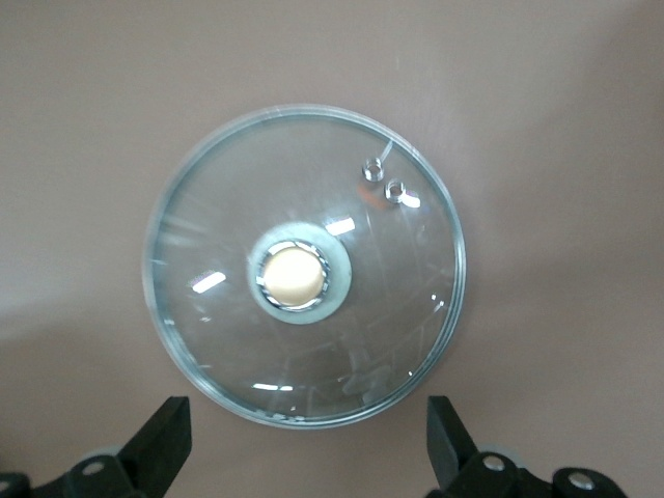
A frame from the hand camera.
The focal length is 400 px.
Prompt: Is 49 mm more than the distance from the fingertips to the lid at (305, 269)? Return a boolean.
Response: false

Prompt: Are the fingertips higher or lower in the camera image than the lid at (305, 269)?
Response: lower

